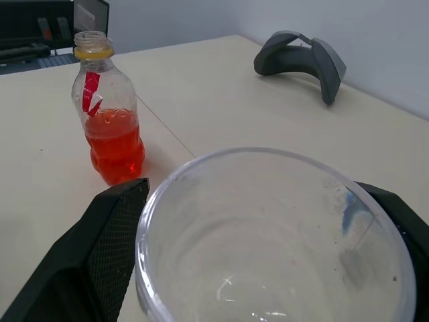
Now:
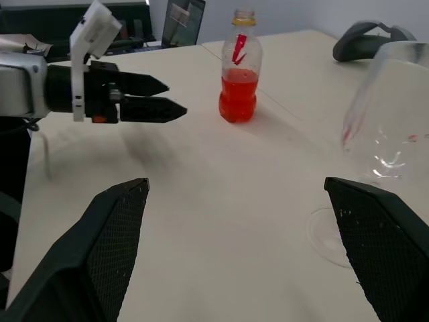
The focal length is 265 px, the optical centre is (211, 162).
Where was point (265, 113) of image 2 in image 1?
[159, 160]
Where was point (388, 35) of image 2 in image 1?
[310, 47]
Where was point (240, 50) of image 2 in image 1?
[92, 95]
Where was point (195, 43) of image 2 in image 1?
hidden
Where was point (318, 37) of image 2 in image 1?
[243, 44]
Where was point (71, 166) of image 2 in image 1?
out of view
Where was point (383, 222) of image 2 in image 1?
on the gripper
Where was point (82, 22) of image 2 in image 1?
out of view
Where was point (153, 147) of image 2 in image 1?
out of view
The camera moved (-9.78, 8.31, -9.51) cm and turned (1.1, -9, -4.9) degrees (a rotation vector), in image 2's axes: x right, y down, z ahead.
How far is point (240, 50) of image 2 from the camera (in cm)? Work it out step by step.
Match in image 1: (92, 95)
Lens distortion: small
Without the rotation = (92, 95) rotated by (-1.1, 9, 4.9) degrees = (145, 96)
Disparity in x = 145 - 240 = -95 px
Pixels from centre = 145 - 211 = -66 px
Depth = (focal length · move right - pixels from centre · move ahead) / disparity = (265 · (-9.78) - (-66) · (-9.51)) / (-95) = (-2591.7 - 627.66) / (-95) = -3219.36 / (-95) = 33.9 cm
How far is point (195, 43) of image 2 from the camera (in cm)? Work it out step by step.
Match in image 1: hidden, so can't triangulate
Depth ≈ 86.4 cm
